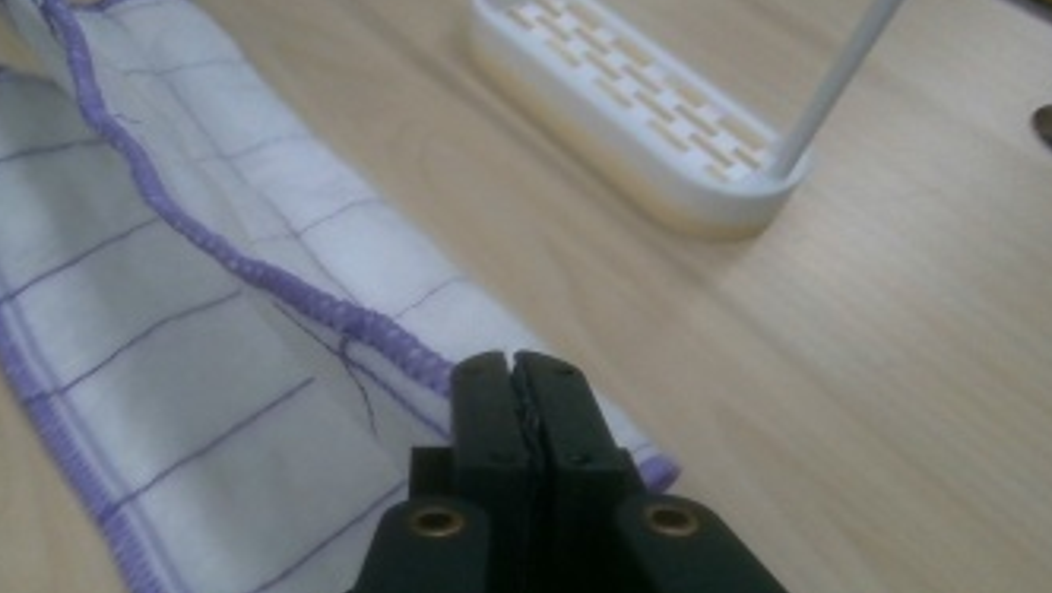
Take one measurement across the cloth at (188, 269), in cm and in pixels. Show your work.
True size ≈ 14.4 cm
Opposite edges: (35, 427), (316, 139)
Size in the image = √((316 − 35)² + (427 − 139)²) = 402 px
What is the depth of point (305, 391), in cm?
21.5
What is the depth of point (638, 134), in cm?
25.8
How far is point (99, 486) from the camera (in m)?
0.195
